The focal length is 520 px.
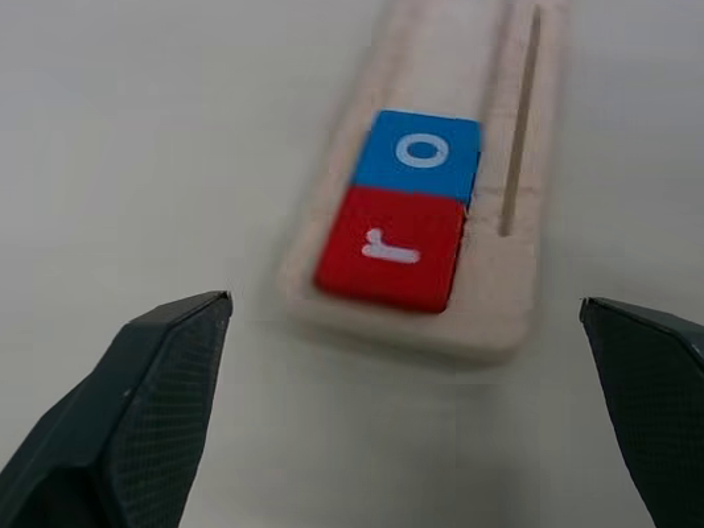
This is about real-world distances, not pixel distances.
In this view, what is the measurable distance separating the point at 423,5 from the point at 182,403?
0.176 metres

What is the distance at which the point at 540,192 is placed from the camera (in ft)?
0.452

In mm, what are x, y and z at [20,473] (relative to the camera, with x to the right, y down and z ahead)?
(-36, 23, 57)

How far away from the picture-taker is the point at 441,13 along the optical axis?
0.193 meters

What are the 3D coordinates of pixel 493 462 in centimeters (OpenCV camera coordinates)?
(2.9, 4.1, 10.5)

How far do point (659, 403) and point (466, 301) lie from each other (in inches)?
2.00

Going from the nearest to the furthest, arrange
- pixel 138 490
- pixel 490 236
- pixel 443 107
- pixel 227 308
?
1. pixel 138 490
2. pixel 227 308
3. pixel 490 236
4. pixel 443 107

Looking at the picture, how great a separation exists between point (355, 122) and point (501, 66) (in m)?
0.052

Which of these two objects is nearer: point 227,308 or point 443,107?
point 227,308

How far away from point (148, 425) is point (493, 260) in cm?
8.7

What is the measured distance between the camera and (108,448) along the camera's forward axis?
2.26 inches

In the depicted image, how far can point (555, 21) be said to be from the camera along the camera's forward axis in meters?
0.180

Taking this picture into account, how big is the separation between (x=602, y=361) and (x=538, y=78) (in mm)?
104

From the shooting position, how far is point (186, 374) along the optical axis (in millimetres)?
77

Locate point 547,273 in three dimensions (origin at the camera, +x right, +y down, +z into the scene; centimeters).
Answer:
(4.8, 0.3, 12.6)

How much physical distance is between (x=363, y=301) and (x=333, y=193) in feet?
0.120

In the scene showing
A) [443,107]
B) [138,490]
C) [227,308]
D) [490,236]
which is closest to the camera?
[138,490]

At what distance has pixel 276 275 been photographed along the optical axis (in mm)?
134

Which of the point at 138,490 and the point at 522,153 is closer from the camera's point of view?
the point at 138,490

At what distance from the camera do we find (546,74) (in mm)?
164

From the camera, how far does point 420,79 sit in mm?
172

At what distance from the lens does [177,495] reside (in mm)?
74

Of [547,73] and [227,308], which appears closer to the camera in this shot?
[227,308]
